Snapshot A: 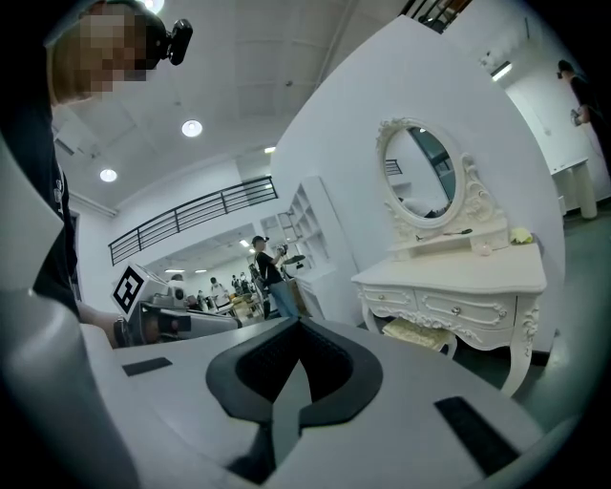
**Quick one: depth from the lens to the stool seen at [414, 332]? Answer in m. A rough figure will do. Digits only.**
0.6

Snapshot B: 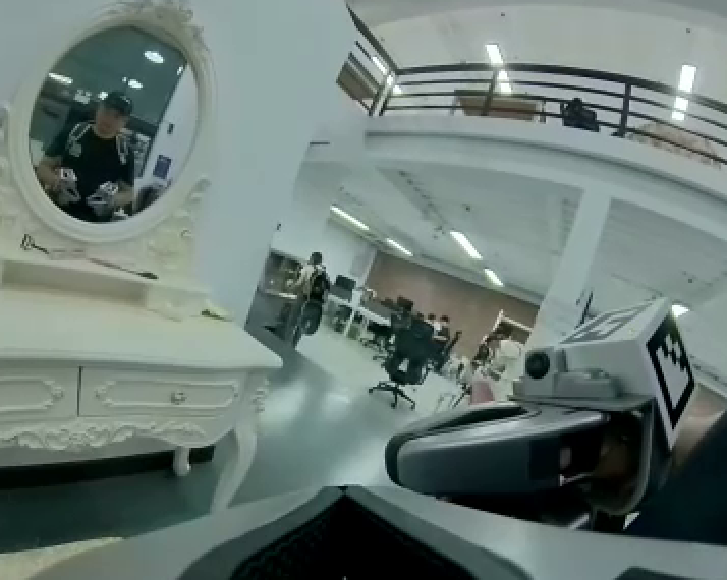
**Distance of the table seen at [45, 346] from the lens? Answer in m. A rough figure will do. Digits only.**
0.4

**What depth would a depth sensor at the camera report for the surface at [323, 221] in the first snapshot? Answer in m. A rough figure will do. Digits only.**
1.6

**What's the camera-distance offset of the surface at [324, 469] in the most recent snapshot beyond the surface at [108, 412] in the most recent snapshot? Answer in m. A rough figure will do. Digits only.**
1.1

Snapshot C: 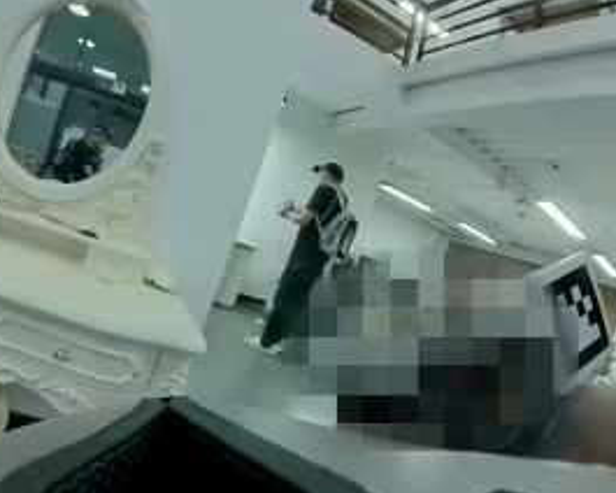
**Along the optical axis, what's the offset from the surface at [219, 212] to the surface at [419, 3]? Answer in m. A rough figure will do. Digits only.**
2.2

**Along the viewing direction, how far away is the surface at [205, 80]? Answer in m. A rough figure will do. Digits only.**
1.1

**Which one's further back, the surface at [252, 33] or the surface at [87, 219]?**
surface at [252, 33]

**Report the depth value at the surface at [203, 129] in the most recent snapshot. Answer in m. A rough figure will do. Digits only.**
1.1

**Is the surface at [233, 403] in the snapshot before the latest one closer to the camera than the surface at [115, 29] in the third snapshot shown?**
yes

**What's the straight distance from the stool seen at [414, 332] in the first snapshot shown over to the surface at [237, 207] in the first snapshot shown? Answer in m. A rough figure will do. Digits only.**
4.0

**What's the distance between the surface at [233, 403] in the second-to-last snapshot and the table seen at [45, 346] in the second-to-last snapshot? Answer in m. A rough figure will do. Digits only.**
0.5

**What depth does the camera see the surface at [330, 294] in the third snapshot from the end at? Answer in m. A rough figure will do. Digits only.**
1.6

